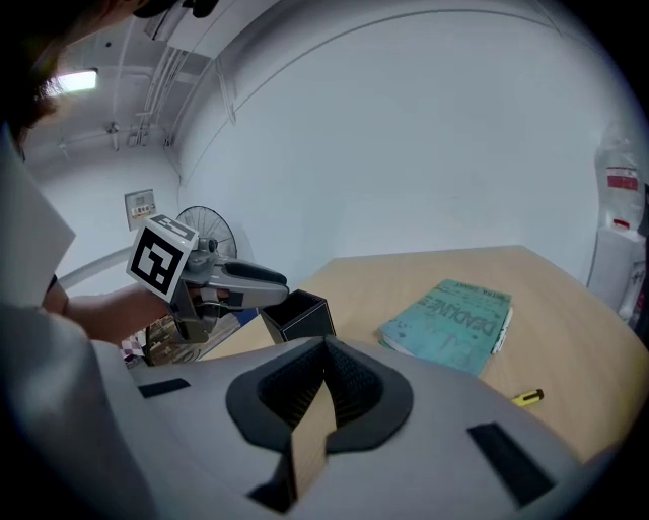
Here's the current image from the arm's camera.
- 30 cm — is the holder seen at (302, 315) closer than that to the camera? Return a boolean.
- true
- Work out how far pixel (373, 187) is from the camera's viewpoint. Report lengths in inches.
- It's about 26.5 in away.
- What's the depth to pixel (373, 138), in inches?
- The camera is 23.1 in from pixel (373, 138).
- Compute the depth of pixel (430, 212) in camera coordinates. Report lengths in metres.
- 0.591 m or so.
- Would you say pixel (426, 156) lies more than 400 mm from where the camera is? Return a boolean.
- true
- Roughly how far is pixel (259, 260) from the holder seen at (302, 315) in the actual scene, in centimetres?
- Estimated: 120.3 cm.
